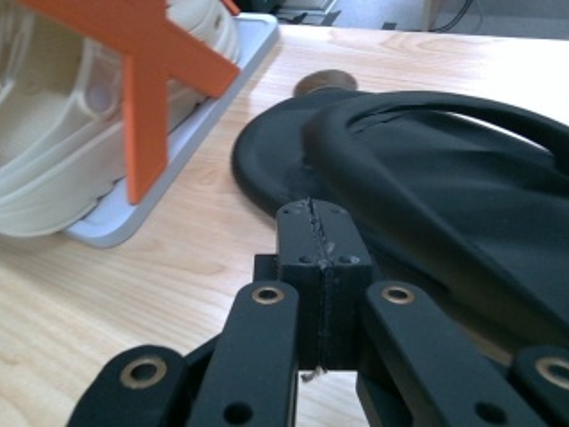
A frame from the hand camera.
1. Compared with pixel [82, 326], is pixel [468, 273] closer to the camera?
A: Yes B: No
A
2. Please tell me the depth of pixel [32, 314] as seen from the camera.
A: 232 mm B: 48 mm C: 105 mm
A
3. how far pixel [157, 246] from pixel [468, 273]
A: 178 mm B: 353 mm
A
